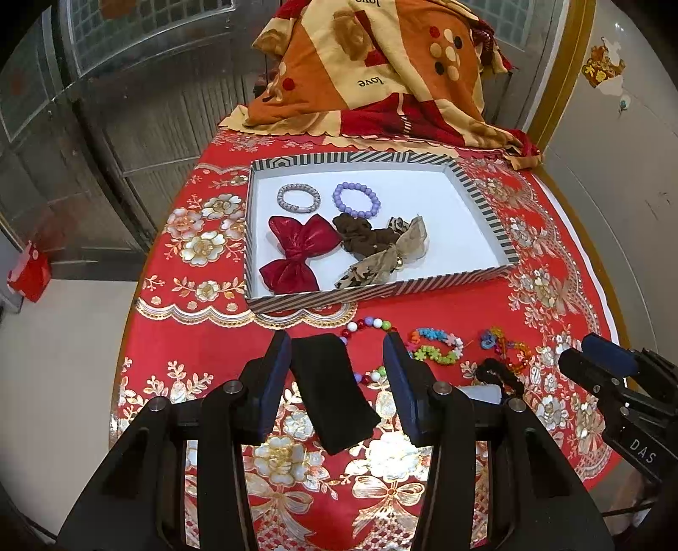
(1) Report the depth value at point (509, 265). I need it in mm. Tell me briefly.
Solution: Relative to the camera, point (509, 265) sits at a depth of 268 millimetres.
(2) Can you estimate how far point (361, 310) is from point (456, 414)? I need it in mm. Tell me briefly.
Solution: The distance separating point (456, 414) and point (361, 310) is roughly 208 millimetres.
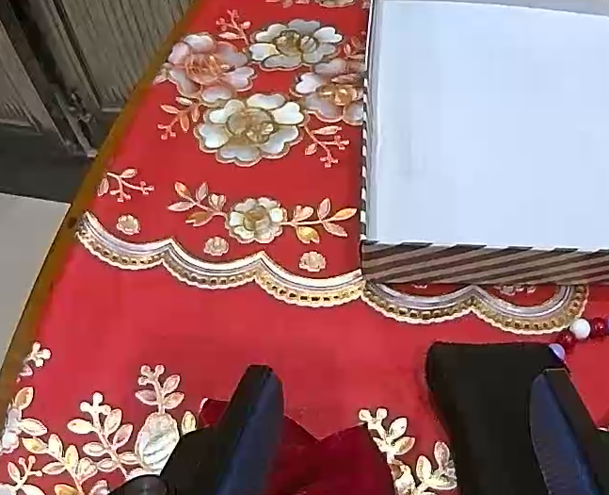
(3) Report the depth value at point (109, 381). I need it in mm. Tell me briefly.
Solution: Relative to the camera, point (109, 381) sits at a depth of 259 millimetres.
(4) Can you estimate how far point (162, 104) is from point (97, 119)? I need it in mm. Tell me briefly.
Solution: The distance separating point (97, 119) and point (162, 104) is roughly 1122 millimetres.
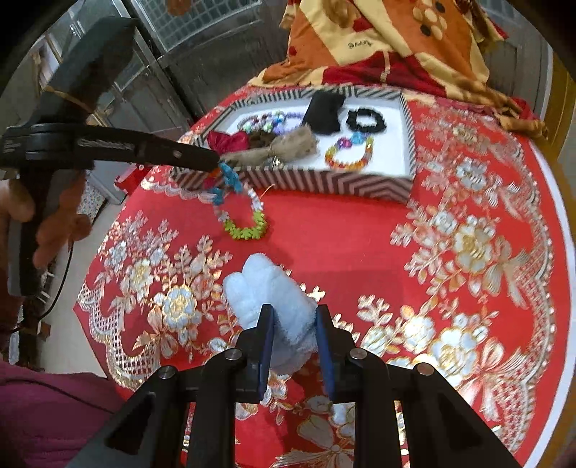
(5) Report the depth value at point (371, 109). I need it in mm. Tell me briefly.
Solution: Relative to the camera, point (371, 109) sits at a depth of 277 millimetres.
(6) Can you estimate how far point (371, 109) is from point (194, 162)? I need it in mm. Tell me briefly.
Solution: The distance separating point (194, 162) and point (371, 109) is roughly 286 millimetres.
